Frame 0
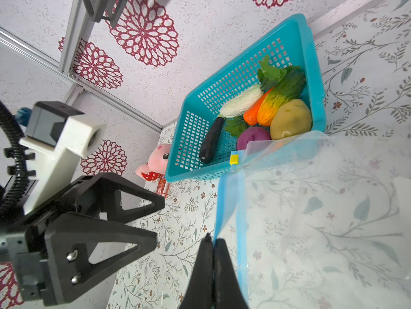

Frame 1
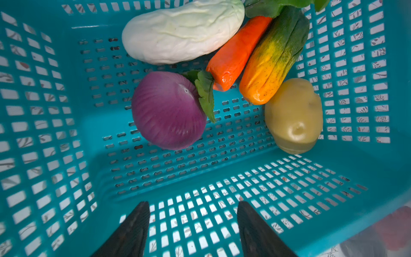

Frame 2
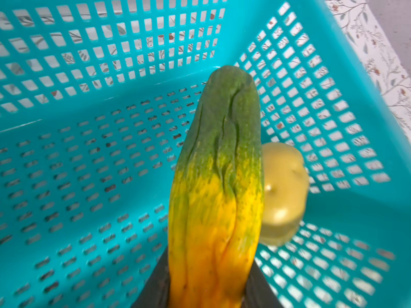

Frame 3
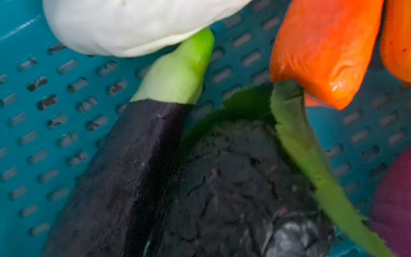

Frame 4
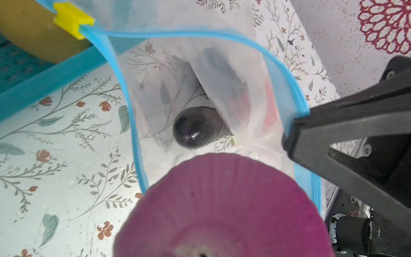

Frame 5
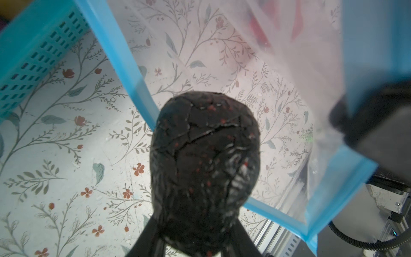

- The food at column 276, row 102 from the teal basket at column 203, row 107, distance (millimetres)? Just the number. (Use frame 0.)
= 243
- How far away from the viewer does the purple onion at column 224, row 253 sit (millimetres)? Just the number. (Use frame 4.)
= 58
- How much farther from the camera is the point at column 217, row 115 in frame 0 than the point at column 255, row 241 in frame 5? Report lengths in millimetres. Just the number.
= 198
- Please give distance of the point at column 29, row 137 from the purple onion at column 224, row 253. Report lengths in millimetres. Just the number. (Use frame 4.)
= 253
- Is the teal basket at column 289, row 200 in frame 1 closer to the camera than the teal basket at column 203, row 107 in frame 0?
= Yes.
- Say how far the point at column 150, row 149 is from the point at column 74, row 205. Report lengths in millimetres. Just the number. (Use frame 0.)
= 756
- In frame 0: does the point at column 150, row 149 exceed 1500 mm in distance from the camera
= No.
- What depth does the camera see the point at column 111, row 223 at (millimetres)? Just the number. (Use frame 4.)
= 253
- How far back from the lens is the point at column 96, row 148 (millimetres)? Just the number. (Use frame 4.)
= 263
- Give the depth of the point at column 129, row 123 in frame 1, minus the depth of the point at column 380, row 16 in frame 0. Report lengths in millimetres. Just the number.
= -117
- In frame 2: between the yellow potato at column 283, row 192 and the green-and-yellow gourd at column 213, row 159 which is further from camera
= yellow potato
